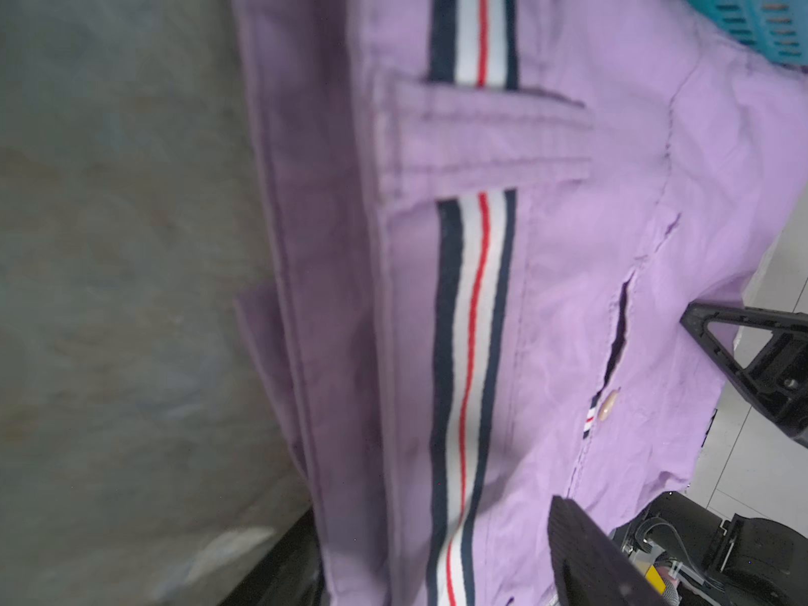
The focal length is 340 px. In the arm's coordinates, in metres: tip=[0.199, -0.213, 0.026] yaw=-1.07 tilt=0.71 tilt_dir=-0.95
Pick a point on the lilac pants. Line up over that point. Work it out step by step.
Lilac pants: at (551, 261)
Spot straight below the gripper: (440, 486)
Error right in the picture ≈ 0.028 m
Error up in the picture ≈ 0.060 m
Picture right, in the arm's axes = (cos(yaw), sin(yaw)) = (cos(-1.07), sin(-1.07)) = (0.480, -0.877)
Picture up, in the arm's axes = (-sin(yaw), cos(yaw)) = (0.877, 0.480)
Move = error right × picture right + error up × picture up = 0.028 × (0.480, -0.877) + 0.060 × (0.877, 0.480) = (0.066, 0.004) m
Target = tip + move = (0.199, -0.213) + (0.066, 0.004) = (0.265, -0.209) m
Distance to move = √(0.066² + 0.004²) = 0.066 m
Lined up already (within 0.02 m)? 0.066 ≥ 0.02, so no
